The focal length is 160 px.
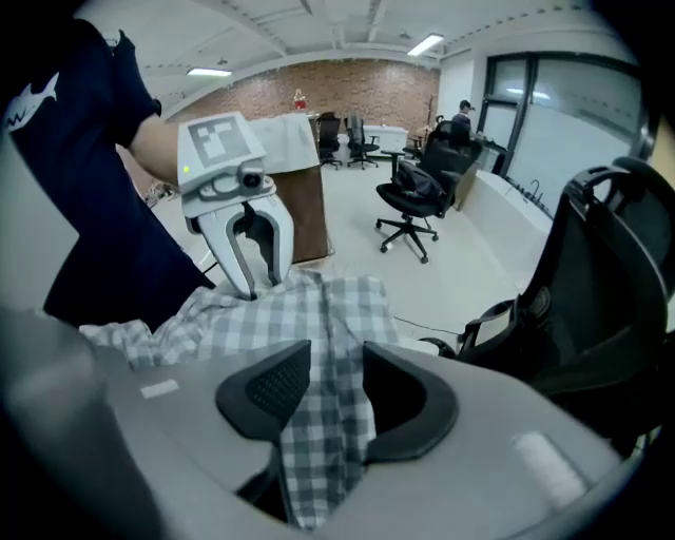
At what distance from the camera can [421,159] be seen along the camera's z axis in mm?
1221

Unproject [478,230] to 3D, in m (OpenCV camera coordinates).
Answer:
(1.773, -0.435, 1.620)

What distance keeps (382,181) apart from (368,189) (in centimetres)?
43.9

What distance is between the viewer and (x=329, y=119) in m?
2.523

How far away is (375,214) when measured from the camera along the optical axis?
185.8cm

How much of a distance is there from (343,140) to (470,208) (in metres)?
2.853

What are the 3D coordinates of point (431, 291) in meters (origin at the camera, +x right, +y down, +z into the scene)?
(0.741, 0.216, 1.154)

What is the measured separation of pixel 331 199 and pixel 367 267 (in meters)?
1.283

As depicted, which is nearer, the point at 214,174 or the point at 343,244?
the point at 214,174

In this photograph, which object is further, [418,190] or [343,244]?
[343,244]

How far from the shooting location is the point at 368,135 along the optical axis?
2.935 m

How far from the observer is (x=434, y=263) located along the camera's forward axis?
1341 mm

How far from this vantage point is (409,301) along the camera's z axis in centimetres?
112.0

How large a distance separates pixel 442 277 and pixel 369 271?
25.34 inches

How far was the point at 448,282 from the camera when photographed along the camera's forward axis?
1.200 metres

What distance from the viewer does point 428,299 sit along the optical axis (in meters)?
1.119

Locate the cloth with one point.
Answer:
[315,315]

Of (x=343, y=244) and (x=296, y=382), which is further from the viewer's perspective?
(x=343, y=244)
